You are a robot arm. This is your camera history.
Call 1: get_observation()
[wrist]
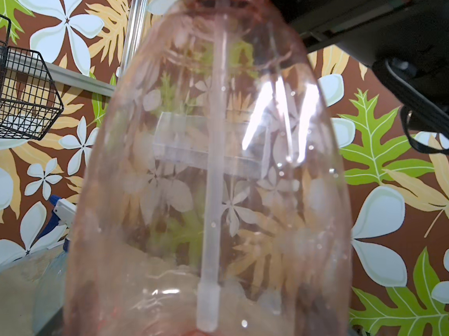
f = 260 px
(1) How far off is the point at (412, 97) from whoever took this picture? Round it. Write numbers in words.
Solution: Fifteen centimetres.
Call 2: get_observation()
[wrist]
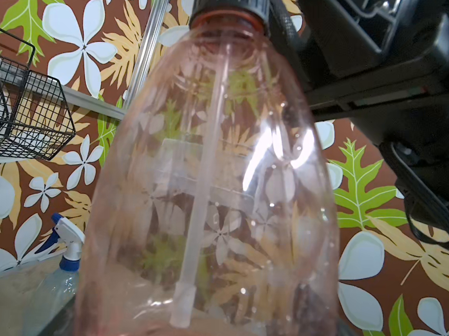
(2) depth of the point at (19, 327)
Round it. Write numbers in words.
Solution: Forty-three centimetres.
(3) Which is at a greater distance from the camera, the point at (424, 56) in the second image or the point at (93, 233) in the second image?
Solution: The point at (424, 56) in the second image.
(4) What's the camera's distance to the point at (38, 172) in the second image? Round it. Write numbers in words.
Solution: Fifty-seven centimetres.
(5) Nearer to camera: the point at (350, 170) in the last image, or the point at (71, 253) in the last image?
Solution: The point at (71, 253) in the last image.
